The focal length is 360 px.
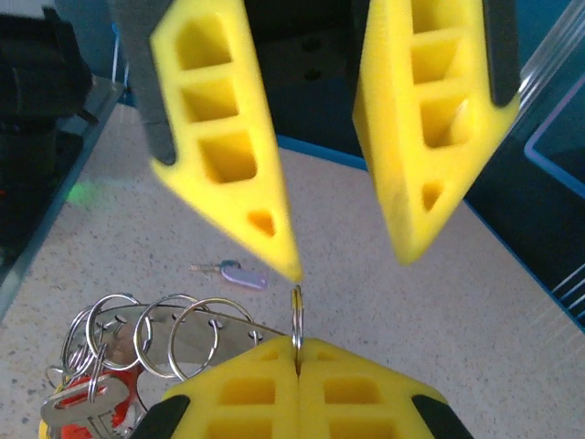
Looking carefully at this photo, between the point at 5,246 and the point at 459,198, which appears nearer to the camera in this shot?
the point at 459,198

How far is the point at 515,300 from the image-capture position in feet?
1.735

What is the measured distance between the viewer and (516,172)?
72.8 centimetres

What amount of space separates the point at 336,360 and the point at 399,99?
56 millimetres

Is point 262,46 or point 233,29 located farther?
point 262,46

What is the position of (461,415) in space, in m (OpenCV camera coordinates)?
(0.154, 0.177, 0.325)

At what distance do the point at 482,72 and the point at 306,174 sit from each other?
1.743ft

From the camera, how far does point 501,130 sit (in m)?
0.072

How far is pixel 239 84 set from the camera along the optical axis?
7.0cm

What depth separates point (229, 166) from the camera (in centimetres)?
8.1

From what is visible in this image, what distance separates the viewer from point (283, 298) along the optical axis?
0.358 metres

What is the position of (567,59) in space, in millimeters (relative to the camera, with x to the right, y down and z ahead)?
(518, -309, 671)

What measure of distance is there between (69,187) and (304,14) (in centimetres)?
35.1

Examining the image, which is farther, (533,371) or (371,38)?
(533,371)

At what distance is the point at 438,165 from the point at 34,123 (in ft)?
1.139

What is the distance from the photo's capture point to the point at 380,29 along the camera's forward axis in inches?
2.89

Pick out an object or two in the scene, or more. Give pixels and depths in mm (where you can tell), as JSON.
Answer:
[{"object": "keyring", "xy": [172, 337]}, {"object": "pale purple key", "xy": [239, 274], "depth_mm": 355}]

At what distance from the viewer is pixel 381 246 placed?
0.507m
